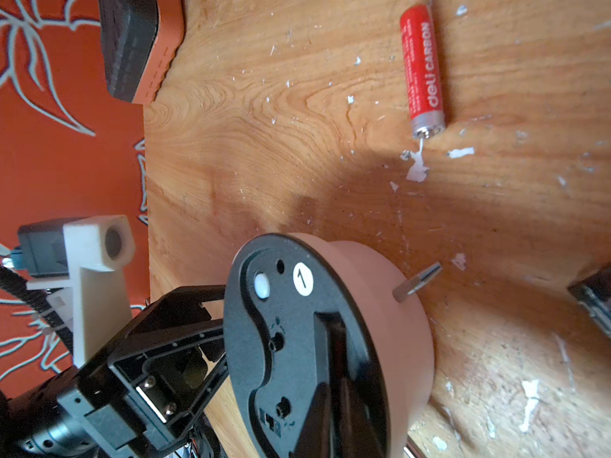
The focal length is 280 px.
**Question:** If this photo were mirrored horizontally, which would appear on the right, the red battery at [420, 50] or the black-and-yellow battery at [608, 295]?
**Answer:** The red battery

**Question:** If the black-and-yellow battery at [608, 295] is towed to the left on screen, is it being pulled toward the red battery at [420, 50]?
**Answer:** Yes

